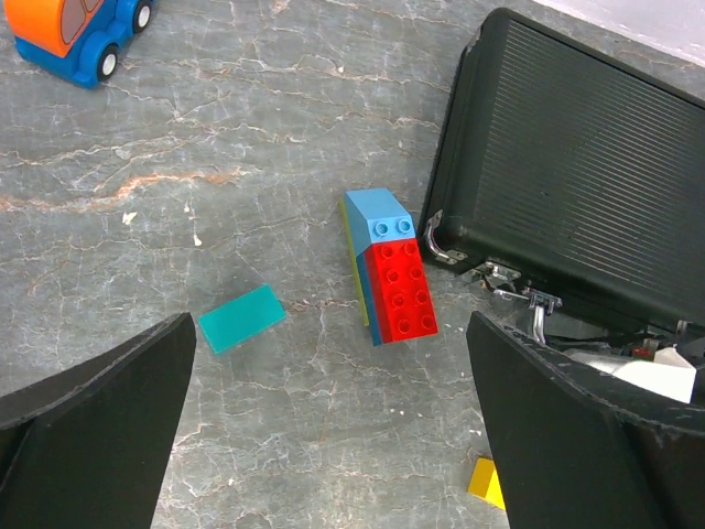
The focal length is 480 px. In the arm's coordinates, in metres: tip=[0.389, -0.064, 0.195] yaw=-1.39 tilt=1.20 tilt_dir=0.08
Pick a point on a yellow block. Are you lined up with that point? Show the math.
Yellow block: at (483, 484)
Spot straight below the gripper: (267, 375)
Error right in the image: about 0.147 m
Error up in the image: about -0.072 m
Image right, in the arm's axes = (cos(yaw), sin(yaw)) = (cos(-1.39), sin(-1.39)) = (0.180, -0.984)
Image up, in the arm's axes = (-sin(yaw), cos(yaw)) = (0.984, 0.180)
Move = error right * image right + error up * image up = 0.147 * (0.180, -0.984) + (-0.072) * (0.984, 0.180) = (-0.044, -0.158) m
New position = tip + move = (0.389, -0.064) + (-0.044, -0.158) = (0.345, -0.222) m
Length of the move = sqrt((-0.044)^2 + (-0.158)^2) = 0.164 m
Lined up (within 0.02 m)? 0.164 >= 0.02, so no
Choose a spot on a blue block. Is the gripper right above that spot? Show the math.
Blue block: at (252, 311)
Spot straight below the gripper: (267, 375)
Error right in the image: about -0.014 m
Error up in the image: about 0.037 m
Image right, in the arm's axes = (cos(yaw), sin(yaw)) = (cos(-1.39), sin(-1.39)) = (0.180, -0.984)
Image up, in the arm's axes = (-sin(yaw), cos(yaw)) = (0.984, 0.180)
Move = error right * image right + error up * image up = -0.014 * (0.180, -0.984) + 0.037 * (0.984, 0.180) = (0.034, 0.020) m
New position = tip + move = (0.389, -0.064) + (0.034, 0.020) = (0.423, -0.044) m
Length of the move = sqrt(0.034^2 + 0.020^2) = 0.039 m
Lined up (within 0.02 m)? 0.039 >= 0.02, so no
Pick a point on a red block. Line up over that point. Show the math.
Red block: at (392, 258)
Spot straight below the gripper: (267, 375)
Error right in the image: about 0.072 m
Error up in the image: about 0.070 m
Image right, in the arm's axes = (cos(yaw), sin(yaw)) = (cos(-1.39), sin(-1.39)) = (0.180, -0.984)
Image up, in the arm's axes = (-sin(yaw), cos(yaw)) = (0.984, 0.180)
Move = error right * image right + error up * image up = 0.072 * (0.180, -0.984) + 0.070 * (0.984, 0.180) = (0.082, -0.058) m
New position = tip + move = (0.389, -0.064) + (0.082, -0.058) = (0.471, -0.122) m
Length of the move = sqrt(0.082^2 + (-0.058)^2) = 0.100 m
Lined up to begin with (within 0.02 m)? 0.100 >= 0.02, so no
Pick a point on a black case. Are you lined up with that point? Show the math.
Black case: at (609, 187)
Spot straight below the gripper: (267, 375)
Error right in the image: about 0.237 m
Error up in the image: about 0.132 m
Image right, in the arm's axes = (cos(yaw), sin(yaw)) = (cos(-1.39), sin(-1.39)) = (0.180, -0.984)
Image up, in the arm's axes = (-sin(yaw), cos(yaw)) = (0.984, 0.180)
Move = error right * image right + error up * image up = 0.237 * (0.180, -0.984) + 0.132 * (0.984, 0.180) = (0.173, -0.209) m
New position = tip + move = (0.389, -0.064) + (0.173, -0.209) = (0.562, -0.273) m
Length of the move = sqrt(0.173^2 + (-0.209)^2) = 0.271 m
Lined up (within 0.02 m)? 0.271 >= 0.02, so no
